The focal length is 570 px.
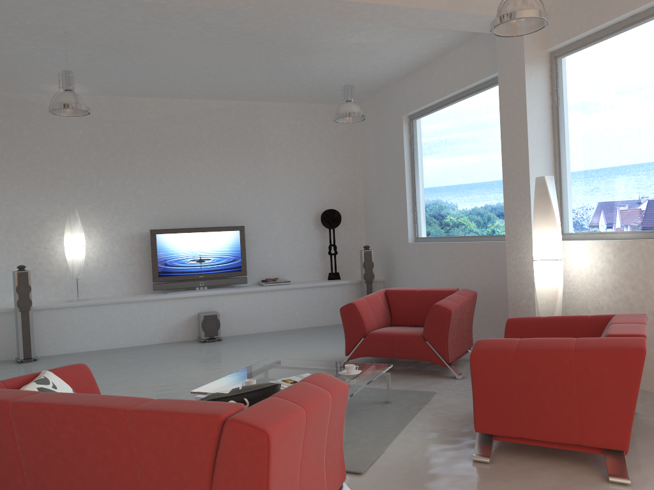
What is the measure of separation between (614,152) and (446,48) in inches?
104

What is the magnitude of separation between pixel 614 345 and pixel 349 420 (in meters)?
1.91

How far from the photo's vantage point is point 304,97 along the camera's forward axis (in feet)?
28.7

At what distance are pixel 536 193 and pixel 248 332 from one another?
4692 mm

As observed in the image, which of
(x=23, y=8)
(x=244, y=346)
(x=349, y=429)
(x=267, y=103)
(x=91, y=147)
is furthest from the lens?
(x=267, y=103)

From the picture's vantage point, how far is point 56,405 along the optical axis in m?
2.26

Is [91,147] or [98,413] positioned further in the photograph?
[91,147]

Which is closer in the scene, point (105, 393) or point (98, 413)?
point (98, 413)

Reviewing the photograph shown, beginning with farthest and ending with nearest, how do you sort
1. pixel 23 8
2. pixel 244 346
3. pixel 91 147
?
1. pixel 91 147
2. pixel 244 346
3. pixel 23 8

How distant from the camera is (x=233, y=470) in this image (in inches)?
79.9

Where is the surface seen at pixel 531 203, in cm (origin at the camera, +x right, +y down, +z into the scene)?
(193, -40, 535)

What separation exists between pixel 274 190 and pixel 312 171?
0.72 m

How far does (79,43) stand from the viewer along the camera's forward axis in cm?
592

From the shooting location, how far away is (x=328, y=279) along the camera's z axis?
9006mm

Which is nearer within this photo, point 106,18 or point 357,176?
point 106,18

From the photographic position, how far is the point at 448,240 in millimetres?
7256

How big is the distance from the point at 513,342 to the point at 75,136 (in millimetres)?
6860

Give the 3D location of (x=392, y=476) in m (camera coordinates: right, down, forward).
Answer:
(0.36, 1.29, 3.14)

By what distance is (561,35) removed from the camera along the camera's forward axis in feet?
16.9

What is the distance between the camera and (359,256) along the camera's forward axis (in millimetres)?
9421

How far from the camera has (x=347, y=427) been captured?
13.0 feet

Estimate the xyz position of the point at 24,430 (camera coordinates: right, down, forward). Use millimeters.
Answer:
(-1249, 769, 2338)

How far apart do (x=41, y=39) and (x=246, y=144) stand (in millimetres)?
3464
